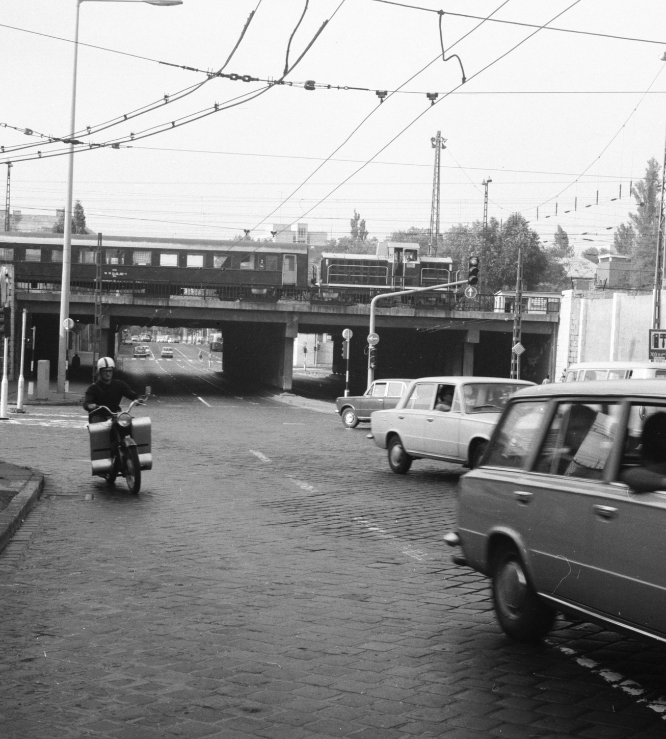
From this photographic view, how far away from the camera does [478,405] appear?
1457 cm

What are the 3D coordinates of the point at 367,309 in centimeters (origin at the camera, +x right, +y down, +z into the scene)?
(200, -345, 5567)

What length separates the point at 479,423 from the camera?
13968 mm

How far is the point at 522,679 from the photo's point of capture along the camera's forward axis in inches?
201

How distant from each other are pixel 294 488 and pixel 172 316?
41.6 m

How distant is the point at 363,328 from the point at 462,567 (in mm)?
52294

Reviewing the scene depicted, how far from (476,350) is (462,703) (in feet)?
211

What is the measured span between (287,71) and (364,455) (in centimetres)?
842

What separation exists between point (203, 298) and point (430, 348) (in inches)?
821

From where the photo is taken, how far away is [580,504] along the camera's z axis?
514cm

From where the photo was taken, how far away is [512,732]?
14.0ft

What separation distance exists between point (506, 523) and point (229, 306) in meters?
46.9

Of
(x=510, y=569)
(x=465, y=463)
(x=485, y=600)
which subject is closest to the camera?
(x=510, y=569)

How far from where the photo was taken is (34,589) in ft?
23.2

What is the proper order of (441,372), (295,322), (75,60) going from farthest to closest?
(441,372) > (295,322) > (75,60)

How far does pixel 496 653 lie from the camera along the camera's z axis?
564cm

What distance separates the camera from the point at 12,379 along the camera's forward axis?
160 feet

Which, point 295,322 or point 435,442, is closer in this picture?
point 435,442

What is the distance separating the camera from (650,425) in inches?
187

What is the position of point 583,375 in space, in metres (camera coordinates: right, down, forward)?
(6.36, 0.14, 24.43)

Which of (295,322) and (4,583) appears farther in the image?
(295,322)

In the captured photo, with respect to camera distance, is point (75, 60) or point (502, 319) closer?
point (75, 60)

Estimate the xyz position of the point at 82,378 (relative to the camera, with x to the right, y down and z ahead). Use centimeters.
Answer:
(-1515, 52, 5836)
